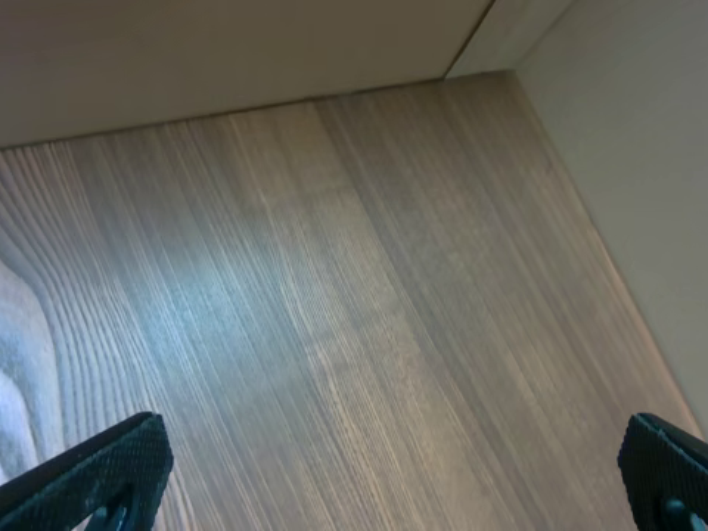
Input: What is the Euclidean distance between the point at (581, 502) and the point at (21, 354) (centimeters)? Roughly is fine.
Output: 49 centimeters
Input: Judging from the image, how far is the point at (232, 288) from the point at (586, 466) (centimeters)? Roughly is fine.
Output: 38 centimeters
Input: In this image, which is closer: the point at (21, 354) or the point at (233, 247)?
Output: The point at (21, 354)
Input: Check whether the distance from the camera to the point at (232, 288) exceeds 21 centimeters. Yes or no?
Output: Yes
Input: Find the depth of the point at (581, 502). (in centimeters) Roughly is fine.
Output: 44 centimeters
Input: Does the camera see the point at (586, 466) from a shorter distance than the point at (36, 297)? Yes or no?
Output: No
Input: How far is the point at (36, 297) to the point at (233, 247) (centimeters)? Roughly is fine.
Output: 15 centimeters
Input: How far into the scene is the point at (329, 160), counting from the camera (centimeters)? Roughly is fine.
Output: 49 centimeters
